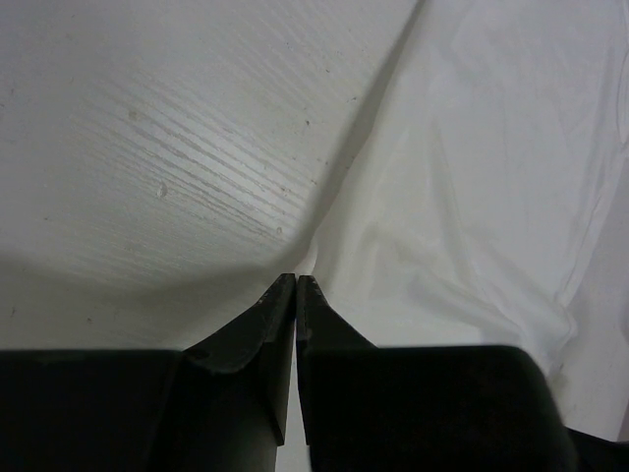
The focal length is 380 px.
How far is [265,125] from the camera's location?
0.477 ft

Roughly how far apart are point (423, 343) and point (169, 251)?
166 mm

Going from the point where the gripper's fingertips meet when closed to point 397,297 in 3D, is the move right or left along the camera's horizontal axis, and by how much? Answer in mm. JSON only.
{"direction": "right", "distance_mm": 54}

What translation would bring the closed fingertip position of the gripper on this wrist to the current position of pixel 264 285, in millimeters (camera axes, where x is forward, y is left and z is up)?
(8, 13, -2)

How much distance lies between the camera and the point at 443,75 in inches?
8.01

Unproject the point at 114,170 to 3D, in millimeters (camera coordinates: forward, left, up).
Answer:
(117, 59, 22)

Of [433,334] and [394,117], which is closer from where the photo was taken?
[394,117]

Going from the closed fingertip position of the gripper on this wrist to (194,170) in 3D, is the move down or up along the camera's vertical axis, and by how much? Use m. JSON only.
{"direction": "up", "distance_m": 0.041}

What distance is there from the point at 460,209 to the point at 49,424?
23.3 centimetres

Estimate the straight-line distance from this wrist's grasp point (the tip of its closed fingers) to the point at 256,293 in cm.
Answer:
1.8

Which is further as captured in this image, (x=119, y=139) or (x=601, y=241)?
(x=601, y=241)

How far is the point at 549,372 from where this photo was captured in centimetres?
37.8

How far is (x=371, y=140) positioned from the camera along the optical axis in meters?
0.180

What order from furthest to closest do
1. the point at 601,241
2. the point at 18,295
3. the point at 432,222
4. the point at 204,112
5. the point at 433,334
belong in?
1. the point at 601,241
2. the point at 433,334
3. the point at 432,222
4. the point at 204,112
5. the point at 18,295

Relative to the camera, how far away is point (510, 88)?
0.246 meters

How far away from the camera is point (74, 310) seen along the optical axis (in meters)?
0.117

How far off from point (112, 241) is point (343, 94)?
11.0 cm

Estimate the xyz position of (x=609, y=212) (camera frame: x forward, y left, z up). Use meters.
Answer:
(0.408, -0.326, 0.031)

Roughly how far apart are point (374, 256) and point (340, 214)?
3.2 cm

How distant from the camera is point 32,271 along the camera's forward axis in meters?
0.109

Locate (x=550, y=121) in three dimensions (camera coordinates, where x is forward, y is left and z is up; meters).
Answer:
(0.289, -0.186, 0.091)

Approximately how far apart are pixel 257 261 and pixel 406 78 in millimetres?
116

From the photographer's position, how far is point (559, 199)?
322 mm

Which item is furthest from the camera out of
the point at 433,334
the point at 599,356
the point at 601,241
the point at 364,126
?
the point at 599,356

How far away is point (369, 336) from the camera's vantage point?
0.657 ft

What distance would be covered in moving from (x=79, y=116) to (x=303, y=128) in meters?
0.080

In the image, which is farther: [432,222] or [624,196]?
[624,196]
